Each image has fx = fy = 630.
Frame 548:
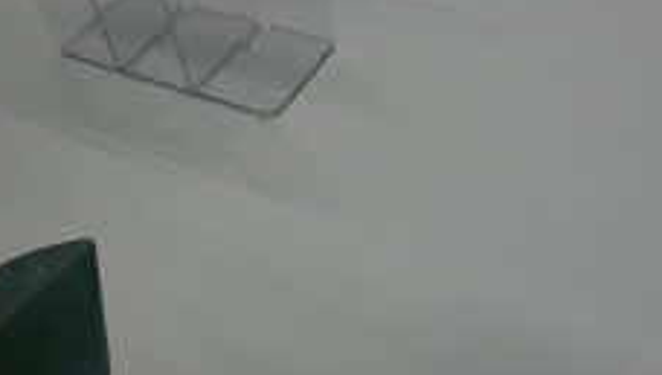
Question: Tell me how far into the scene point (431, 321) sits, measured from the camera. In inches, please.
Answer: ~7.9 inches

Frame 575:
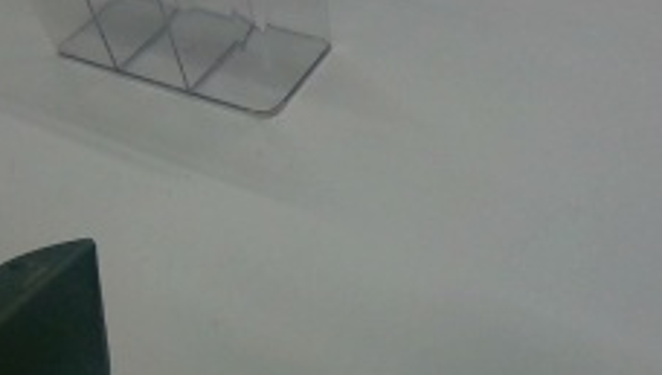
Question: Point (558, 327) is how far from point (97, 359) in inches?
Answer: ~5.9 inches

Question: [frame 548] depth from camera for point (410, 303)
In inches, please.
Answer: ~8.0 inches

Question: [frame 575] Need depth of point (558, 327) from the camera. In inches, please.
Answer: ~7.6 inches

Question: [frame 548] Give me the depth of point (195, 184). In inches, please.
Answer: ~9.8 inches

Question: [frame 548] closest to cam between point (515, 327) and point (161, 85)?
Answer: point (515, 327)

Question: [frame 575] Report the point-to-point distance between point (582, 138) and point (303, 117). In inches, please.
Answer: ~4.5 inches

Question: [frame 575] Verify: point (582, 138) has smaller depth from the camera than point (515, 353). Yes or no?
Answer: no

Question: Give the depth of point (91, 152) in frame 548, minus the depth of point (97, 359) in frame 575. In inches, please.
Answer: 7.0 inches

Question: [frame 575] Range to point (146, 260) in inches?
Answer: ~8.8 inches

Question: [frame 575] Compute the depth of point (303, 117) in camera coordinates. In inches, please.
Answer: ~10.6 inches

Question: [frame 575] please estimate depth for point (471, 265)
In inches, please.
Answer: ~8.3 inches

